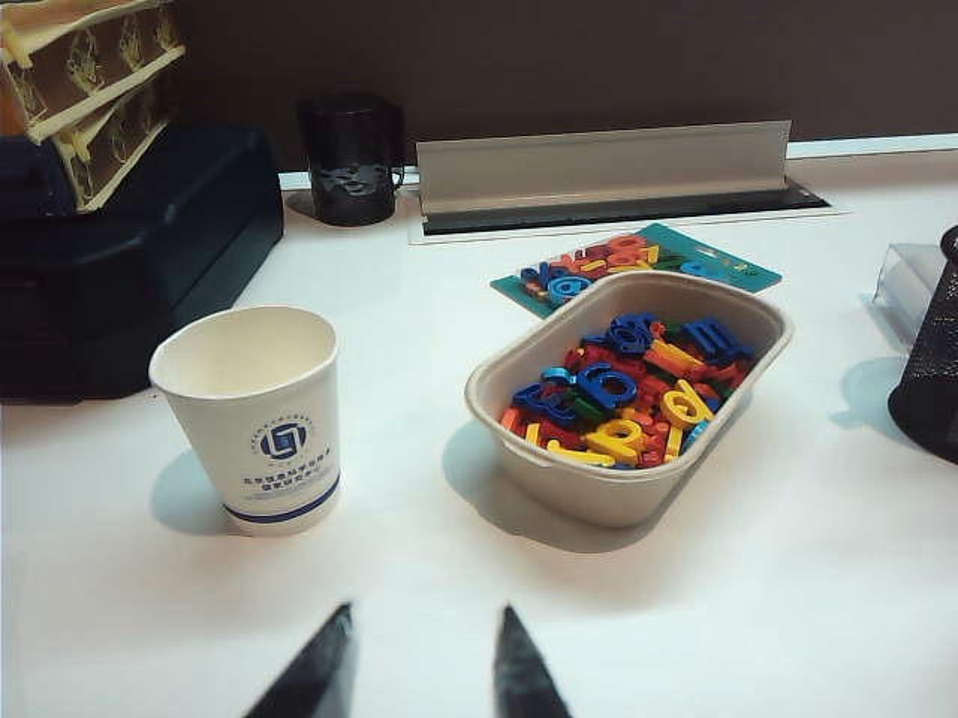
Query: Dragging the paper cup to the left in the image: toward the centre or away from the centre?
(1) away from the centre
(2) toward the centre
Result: 1
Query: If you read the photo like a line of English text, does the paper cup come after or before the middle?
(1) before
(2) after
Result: 1
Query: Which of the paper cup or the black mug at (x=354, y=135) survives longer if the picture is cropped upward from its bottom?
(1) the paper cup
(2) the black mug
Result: 2
